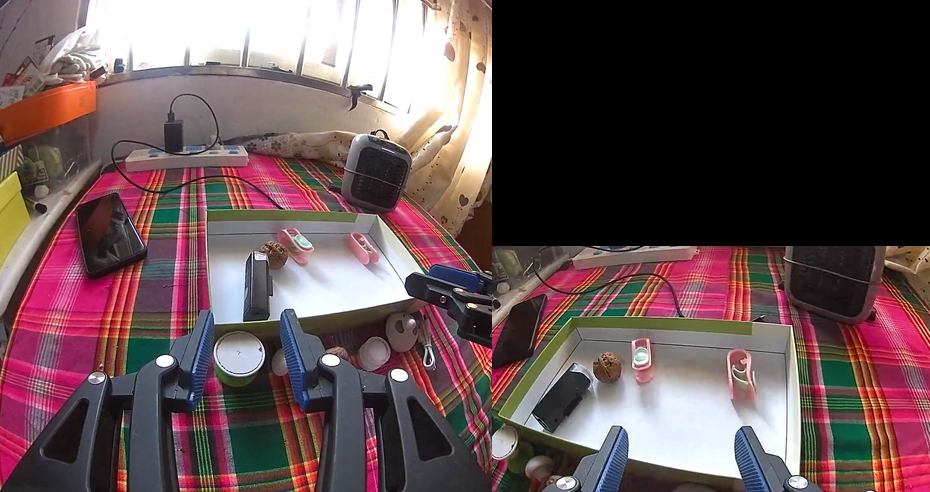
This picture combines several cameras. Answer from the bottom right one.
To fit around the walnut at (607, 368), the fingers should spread 2.9 centimeters.
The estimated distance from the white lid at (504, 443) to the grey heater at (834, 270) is 36.0 centimeters.
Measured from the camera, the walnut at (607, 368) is 23.4 centimeters away.
